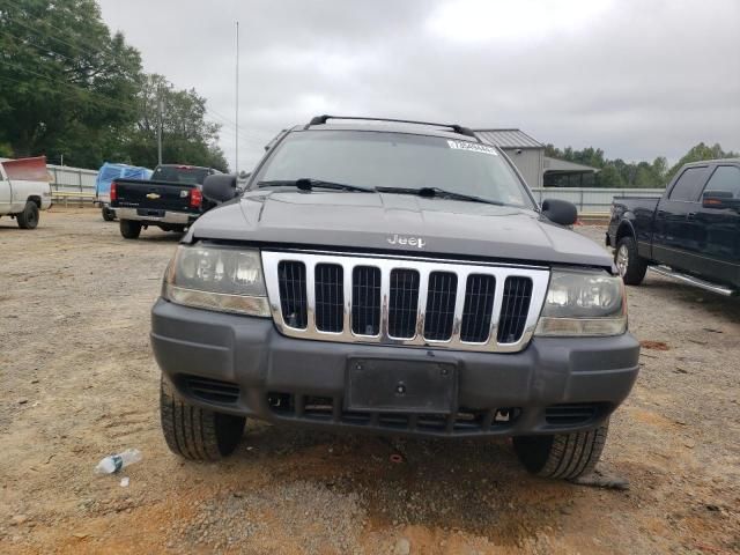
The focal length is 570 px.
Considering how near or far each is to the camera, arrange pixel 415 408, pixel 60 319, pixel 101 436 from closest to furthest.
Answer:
pixel 415 408
pixel 101 436
pixel 60 319

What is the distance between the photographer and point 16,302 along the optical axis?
6.03 meters

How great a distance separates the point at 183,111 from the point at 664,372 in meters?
82.7

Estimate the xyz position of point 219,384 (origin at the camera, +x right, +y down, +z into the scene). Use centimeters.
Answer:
(-58, 41, 219)

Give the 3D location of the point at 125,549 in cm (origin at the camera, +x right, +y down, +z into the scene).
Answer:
(-90, 100, 211)

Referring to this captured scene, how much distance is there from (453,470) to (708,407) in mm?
2136

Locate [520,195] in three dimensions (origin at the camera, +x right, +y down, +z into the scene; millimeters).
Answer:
(895, -484, 3396)

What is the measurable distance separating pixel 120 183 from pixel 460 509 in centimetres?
1173

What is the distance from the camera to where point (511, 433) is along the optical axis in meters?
2.18

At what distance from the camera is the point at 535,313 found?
214cm

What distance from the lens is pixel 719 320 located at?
264 inches

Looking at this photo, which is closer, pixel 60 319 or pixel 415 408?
pixel 415 408

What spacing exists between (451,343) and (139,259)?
862 cm

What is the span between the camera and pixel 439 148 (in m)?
3.66

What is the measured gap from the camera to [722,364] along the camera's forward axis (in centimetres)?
486

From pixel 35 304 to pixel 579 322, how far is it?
18.5 feet

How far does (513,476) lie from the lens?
2.77m

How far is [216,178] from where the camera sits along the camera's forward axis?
11.7 ft

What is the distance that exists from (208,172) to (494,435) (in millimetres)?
13971

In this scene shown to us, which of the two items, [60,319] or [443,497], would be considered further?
[60,319]

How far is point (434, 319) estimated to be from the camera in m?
2.10

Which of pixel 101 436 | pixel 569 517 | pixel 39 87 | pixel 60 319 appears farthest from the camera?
pixel 39 87

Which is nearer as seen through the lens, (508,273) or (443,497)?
(508,273)
